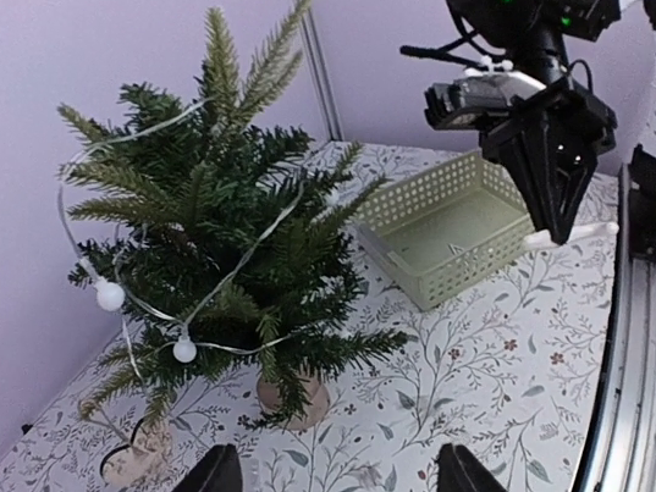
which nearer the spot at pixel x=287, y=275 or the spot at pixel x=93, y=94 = spot at pixel x=287, y=275
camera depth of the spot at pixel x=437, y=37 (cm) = 79.5
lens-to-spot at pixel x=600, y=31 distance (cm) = 27.3
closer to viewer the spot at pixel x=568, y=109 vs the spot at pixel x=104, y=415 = spot at pixel x=568, y=109
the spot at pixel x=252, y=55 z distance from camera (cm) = 83.4
